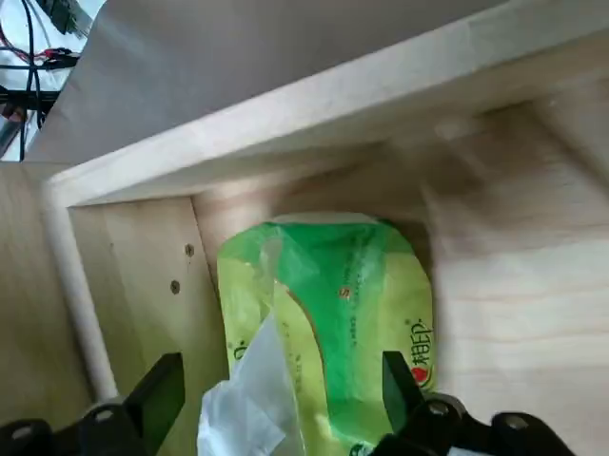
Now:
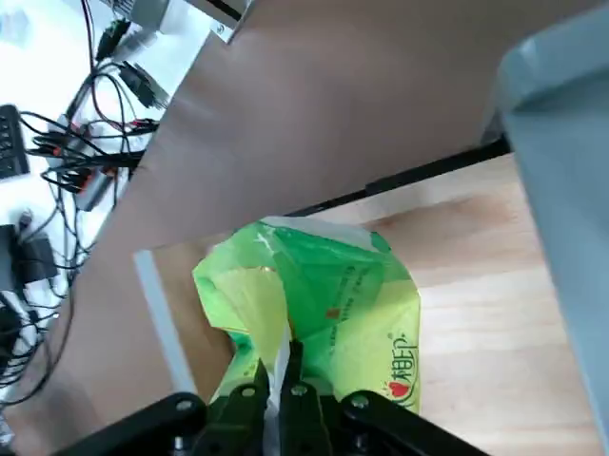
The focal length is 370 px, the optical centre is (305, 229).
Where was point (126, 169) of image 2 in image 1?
[35, 114]
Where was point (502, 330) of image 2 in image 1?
[517, 342]
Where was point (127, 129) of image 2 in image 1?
[37, 62]
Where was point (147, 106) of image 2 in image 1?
[63, 32]
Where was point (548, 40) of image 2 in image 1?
out of view
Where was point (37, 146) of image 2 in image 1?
out of view
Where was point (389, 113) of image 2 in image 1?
[367, 52]
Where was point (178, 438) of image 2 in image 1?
on the gripper
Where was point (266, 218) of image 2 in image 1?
moved
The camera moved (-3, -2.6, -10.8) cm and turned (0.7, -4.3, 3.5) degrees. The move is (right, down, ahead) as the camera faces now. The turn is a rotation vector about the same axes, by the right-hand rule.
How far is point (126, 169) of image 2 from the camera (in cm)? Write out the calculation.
Match in image 1: (35, 114)
Lens distortion: small
With the camera's turn undone = (35, 114) rotated by (-0.7, 4.3, -3.5) degrees = (70, 139)
Disparity in x = 70 - 126 = -56 px
Pixels from centre = 70 - 305 = -235 px
Depth = (focal length * move right - pixels from centre * move ahead) / disparity = (370 * (-3) - (-235) * (-10.8)) / (-56) = (-1110 - 2538) / (-56) = -3648 / (-56) = 65.1 cm
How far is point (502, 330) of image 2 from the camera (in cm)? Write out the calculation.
Match in image 1: (517, 342)
Lens distortion: small
With the camera's turn undone = (517, 342) rotated by (-0.7, 4.3, -3.5) degrees = (564, 338)
Disparity in x = 564 - 502 = 62 px
Pixels from centre = 564 - 305 = 259 px
Depth = (focal length * move right - pixels from centre * move ahead) / disparity = (370 * (-3) - 259 * (-10.8)) / 62 = (-1110 - (-2797.2)) / 62 = 1687.2 / 62 = 27.2 cm
